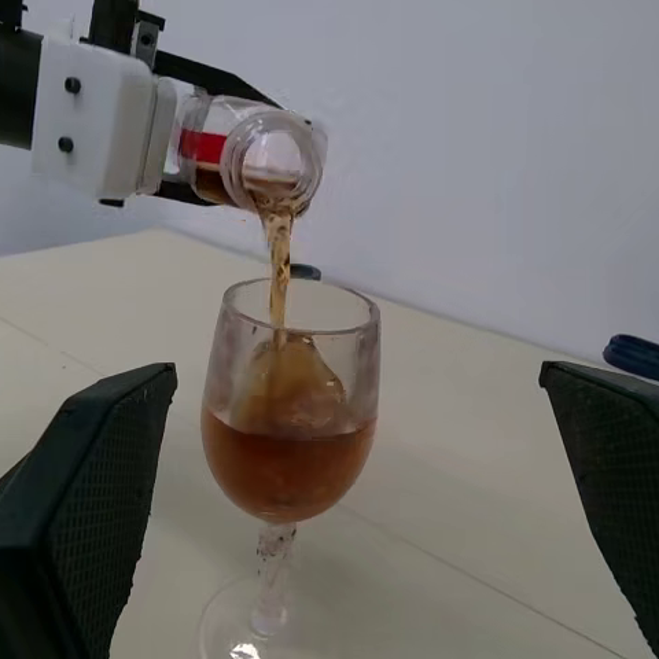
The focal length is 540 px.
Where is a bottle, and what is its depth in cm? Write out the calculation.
Location: (246, 151)
Endpoints: (236, 206), (261, 103)
Size in the image = √((261 - 236)² + (206 - 103)²) = 106 px
True size ≈ 3.8 cm
Distance from the camera = focal length × true size / size in the image = 540 × 3.8 / 106 = 19.4 cm
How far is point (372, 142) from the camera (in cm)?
64.0
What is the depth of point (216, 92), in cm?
21.2
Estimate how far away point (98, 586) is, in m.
0.067
